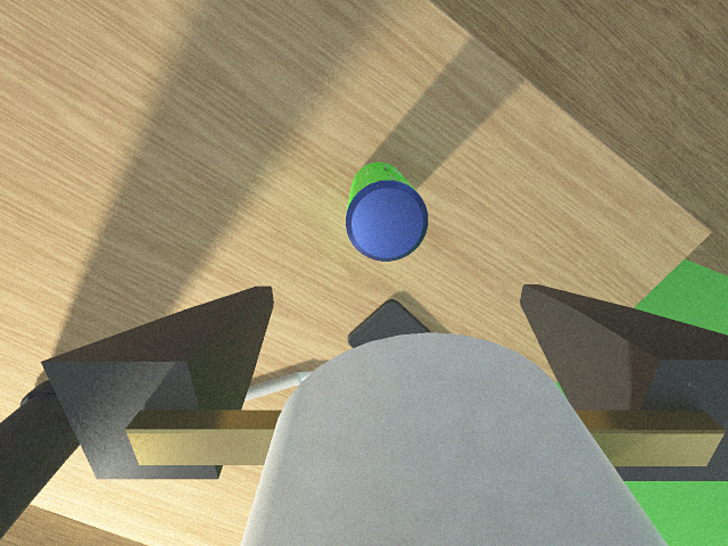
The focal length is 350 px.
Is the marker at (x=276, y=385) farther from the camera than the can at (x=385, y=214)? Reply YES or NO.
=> YES
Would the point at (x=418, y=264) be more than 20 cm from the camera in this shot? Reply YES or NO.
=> YES
